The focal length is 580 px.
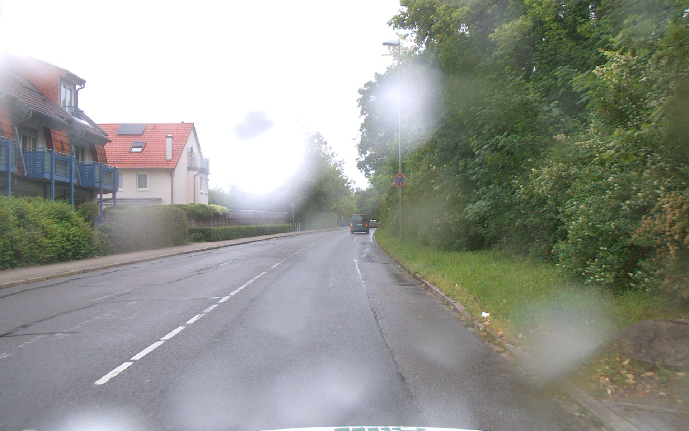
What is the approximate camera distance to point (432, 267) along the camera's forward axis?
14.6m

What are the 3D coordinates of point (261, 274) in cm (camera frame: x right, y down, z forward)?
(-231, 155, 1518)

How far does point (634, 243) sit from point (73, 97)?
99.4ft

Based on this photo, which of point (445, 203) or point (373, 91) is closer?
point (445, 203)

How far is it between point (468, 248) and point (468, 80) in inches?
205

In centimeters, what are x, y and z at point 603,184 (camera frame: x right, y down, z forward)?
(387, -40, 884)

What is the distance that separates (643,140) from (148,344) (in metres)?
7.01

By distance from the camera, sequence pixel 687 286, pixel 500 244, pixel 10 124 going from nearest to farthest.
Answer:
pixel 687 286 < pixel 500 244 < pixel 10 124

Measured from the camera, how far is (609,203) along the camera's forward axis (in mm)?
9186

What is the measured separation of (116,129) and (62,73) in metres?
25.0

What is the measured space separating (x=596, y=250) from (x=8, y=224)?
16.3 m

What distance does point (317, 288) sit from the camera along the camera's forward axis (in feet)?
40.2

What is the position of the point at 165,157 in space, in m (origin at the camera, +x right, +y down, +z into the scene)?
(-15.74, -4.46, 49.43)

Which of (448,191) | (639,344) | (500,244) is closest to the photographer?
(639,344)

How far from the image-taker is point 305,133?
75.7 m

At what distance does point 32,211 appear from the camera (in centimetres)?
1931

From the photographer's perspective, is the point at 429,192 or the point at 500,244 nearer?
the point at 500,244

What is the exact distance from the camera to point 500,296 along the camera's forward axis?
9.25m

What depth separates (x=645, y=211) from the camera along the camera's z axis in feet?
28.8

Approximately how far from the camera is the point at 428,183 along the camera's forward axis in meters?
19.5

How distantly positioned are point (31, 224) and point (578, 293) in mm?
17245

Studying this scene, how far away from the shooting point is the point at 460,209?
1814 centimetres
